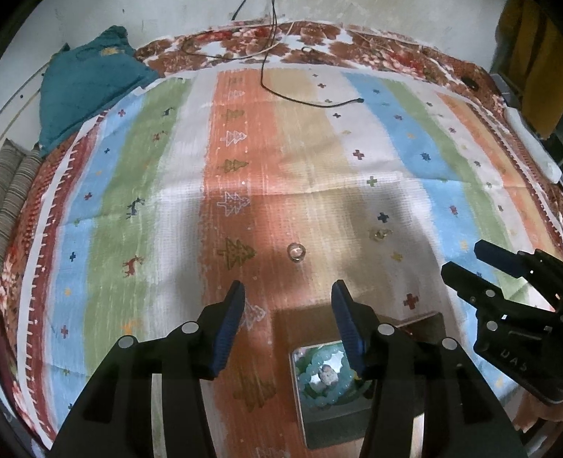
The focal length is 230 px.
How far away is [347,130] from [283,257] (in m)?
0.254

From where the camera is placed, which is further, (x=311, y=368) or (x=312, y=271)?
(x=312, y=271)

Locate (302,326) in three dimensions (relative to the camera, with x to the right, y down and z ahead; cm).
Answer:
(2.1, 9.8, 21.2)

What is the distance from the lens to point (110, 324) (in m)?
0.192

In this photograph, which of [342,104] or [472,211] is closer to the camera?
[472,211]

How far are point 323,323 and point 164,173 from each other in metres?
0.290

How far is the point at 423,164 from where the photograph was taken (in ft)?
1.064

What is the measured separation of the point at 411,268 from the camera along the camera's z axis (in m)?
0.242

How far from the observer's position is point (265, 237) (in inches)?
10.12

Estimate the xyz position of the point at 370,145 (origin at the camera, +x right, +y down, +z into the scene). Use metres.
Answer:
(0.148, -0.141, 0.338)

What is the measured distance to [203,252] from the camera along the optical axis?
240 mm

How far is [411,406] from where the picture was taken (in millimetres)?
39

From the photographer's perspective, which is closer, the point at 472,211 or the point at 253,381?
the point at 253,381

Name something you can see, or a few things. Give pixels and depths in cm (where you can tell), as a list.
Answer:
- striped cloth (247, 155): 31.6 cm
- red floral bedspread (357, 45): 55.8 cm
- clear ring (297, 252)
- black cable (313, 104)
- striped cushion (10, 195)
- turquoise bead bracelet (320, 382)

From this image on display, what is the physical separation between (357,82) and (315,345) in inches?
22.34

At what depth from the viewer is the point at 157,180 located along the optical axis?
0.932 ft

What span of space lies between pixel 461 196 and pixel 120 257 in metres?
0.535

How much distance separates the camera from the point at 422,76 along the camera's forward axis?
0.548 metres
